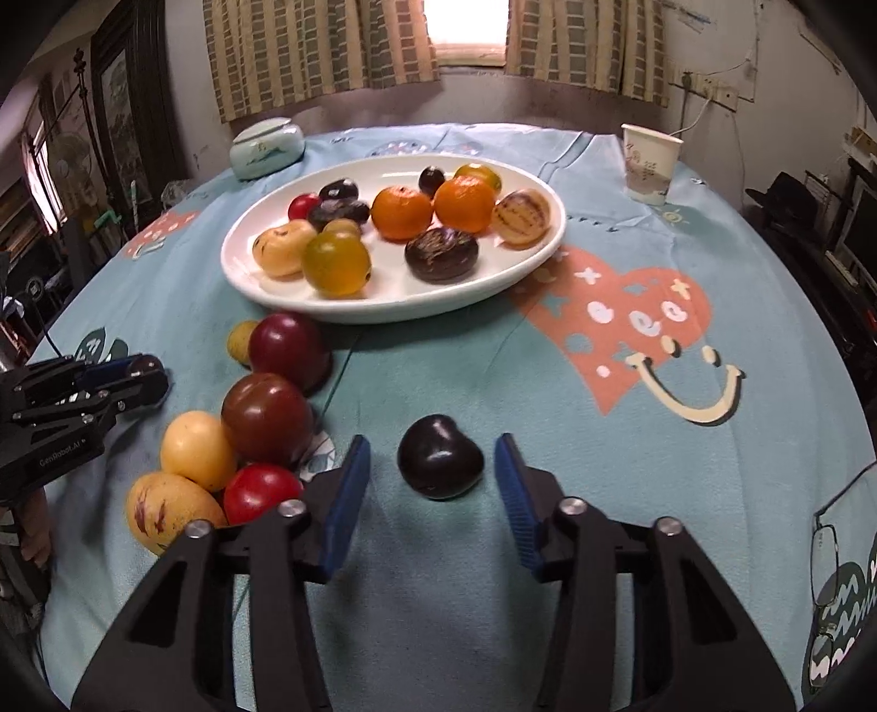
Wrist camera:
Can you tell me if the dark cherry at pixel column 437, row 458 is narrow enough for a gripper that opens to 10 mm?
No.

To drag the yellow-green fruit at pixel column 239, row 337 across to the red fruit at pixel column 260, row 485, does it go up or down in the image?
Down.

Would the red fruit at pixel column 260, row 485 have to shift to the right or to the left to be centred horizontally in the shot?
Right.

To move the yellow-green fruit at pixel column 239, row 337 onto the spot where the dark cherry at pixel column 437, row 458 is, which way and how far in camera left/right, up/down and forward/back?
107 mm right, 45 mm down, 51 mm back.

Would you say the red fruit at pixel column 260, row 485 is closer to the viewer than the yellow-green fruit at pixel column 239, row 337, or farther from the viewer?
Closer.

